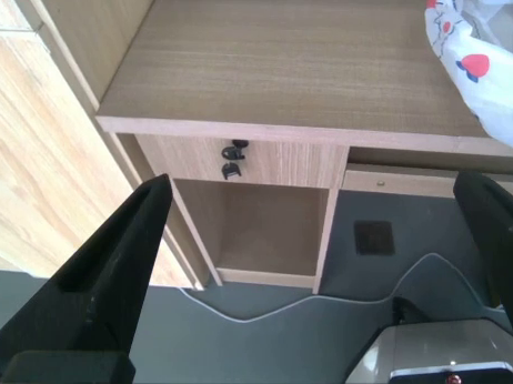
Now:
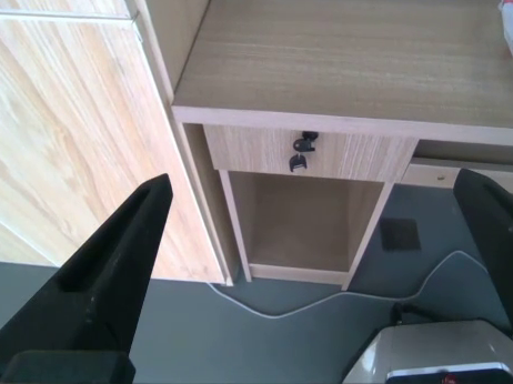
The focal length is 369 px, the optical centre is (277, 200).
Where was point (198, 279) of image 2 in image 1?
[165, 283]
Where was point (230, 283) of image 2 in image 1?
[200, 287]
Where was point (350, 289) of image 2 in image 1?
[321, 292]
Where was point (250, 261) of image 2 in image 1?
[217, 265]
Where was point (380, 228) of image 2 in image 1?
[352, 231]
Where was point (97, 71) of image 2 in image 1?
[14, 83]
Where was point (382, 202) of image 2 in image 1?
[331, 208]
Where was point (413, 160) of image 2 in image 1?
[349, 166]
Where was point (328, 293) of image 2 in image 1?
[298, 297]
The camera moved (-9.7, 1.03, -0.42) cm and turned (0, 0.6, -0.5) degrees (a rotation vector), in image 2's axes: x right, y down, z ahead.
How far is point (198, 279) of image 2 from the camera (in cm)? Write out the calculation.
Match in image 1: (165, 283)
Lens distortion: small
Corrected for the turn = (165, 283) rotated by (0, -0.6, 0.5) degrees = (160, 282)
Parallax in x = 160 - 198 = -38 px
Pixels from centre = 160 - 277 = -117 px
Depth = (focal length * move right - pixels from centre * move ahead) / parallax = (369 * (-9.7) - (-117) * (-0.42)) / (-38) = (-3579.3 - 49.14) / (-38) = -3628.44 / (-38) = 95.5 cm
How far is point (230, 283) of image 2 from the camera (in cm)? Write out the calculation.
Match in image 1: (200, 287)
Lens distortion: small
Corrected for the turn = (200, 287) rotated by (0, -0.6, 0.5) degrees = (195, 287)
Parallax in x = 195 - 230 = -35 px
Pixels from centre = 195 - 277 = -82 px
Depth = (focal length * move right - pixels from centre * move ahead) / parallax = (369 * (-9.7) - (-82) * (-0.42)) / (-35) = (-3579.3 - 34.44) / (-35) = -3613.74 / (-35) = 103.2 cm
